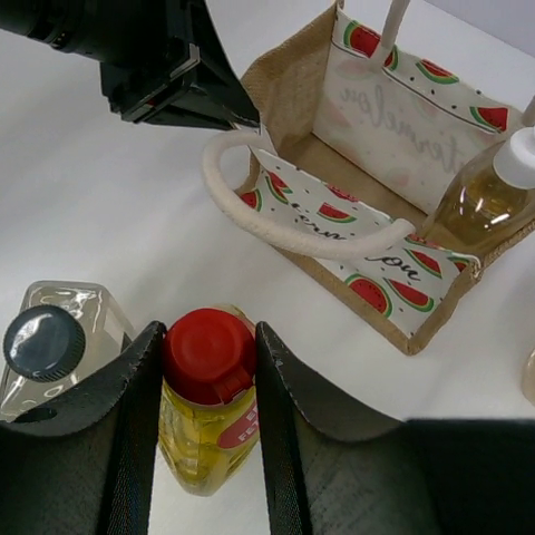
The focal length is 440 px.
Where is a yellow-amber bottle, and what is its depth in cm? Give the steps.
Location: (504, 186)
Endpoints: (474, 159), (526, 223)
Apparent size = sqrt((526 - 474)^2 + (223 - 159)^2) = 82 px
Real size ≈ 4.9 cm
Distance from the camera = focal length * real size / apparent size = 440 * 4.9 / 82 = 26.3 cm
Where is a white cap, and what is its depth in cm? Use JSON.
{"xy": [528, 158], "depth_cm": 24.1}
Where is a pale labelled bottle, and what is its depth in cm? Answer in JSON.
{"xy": [70, 328], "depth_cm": 20.5}
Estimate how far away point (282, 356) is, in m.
0.113
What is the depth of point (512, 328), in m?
0.383
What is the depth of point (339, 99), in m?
0.391
